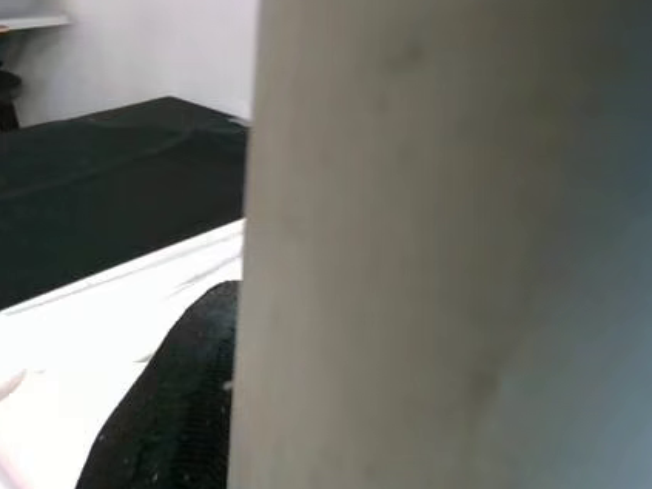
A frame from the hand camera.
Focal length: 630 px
Could you work out the distance between the point at x=581, y=279 and the leg at x=507, y=221? 0.7 centimeters
Please report the distance between the lens and the point at x=57, y=144. 73.4 centimeters
Is the point at x=196, y=56 farther from the camera than the point at x=581, y=279? Write 1 for yes and 0 for no. 1
How far are the point at x=57, y=144 and the point at x=164, y=287 from each other? 41.2 centimeters
How far is the point at x=347, y=19 from me, looking through this camera? 4.6 centimeters
Please estimate how far the point at x=347, y=19 lies from the point at x=569, y=332. 2.9 centimeters
